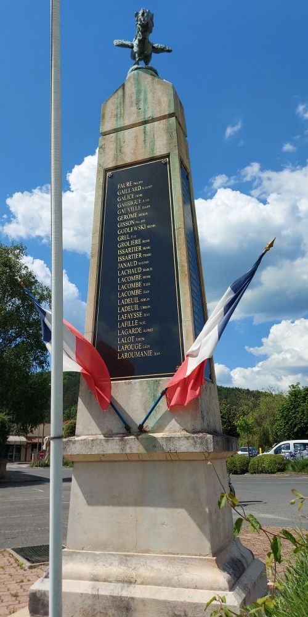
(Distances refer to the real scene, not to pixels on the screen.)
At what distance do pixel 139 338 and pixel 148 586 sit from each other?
236 centimetres

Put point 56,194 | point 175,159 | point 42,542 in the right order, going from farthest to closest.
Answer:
point 42,542 > point 175,159 > point 56,194

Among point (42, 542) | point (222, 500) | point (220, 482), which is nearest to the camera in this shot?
point (222, 500)

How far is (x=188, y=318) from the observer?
16.3ft

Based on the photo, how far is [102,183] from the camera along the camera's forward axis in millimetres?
6020

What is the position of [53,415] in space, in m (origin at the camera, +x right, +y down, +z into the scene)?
(-0.70, 0.75, 3.25)

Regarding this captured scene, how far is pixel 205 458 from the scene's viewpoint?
4285 mm

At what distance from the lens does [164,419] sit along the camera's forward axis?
182 inches

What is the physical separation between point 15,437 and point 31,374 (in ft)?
154

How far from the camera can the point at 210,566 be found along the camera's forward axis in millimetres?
4012

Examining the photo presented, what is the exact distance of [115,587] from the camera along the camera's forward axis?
13.2ft

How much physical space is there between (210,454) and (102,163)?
155 inches

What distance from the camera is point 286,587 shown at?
10.4 feet

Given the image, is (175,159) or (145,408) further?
(175,159)

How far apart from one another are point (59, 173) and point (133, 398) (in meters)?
2.41

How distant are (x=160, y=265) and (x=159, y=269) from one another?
5cm

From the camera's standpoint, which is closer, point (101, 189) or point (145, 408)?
point (145, 408)

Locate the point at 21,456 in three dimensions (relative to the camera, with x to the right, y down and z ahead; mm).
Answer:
(-20280, 22538, 70562)

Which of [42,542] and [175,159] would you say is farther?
[42,542]

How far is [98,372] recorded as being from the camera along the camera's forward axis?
16.1 feet

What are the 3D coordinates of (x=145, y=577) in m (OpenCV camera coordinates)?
(-0.08, 2.35, 4.05)

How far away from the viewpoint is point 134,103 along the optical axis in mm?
6098

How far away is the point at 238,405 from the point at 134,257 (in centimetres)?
7520
